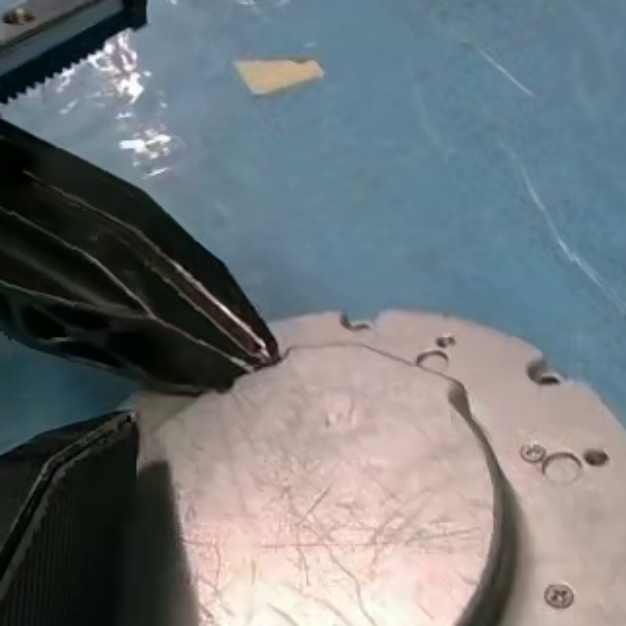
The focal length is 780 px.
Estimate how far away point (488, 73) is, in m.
0.24
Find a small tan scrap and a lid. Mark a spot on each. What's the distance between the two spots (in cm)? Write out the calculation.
Small tan scrap: pixel (279, 75), depth ≈ 26.0 cm
Lid: pixel (324, 541), depth ≈ 9.5 cm
Offset in the image plane ≈ 12.2 cm
Depth offset = 26.0 - 9.5 = 16.5 cm
Distance = √(offset in the image plane² + depth offset²) = √(12.2² + 16.5²) = 20.5 cm
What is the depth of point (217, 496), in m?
0.10
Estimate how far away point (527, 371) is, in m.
0.12
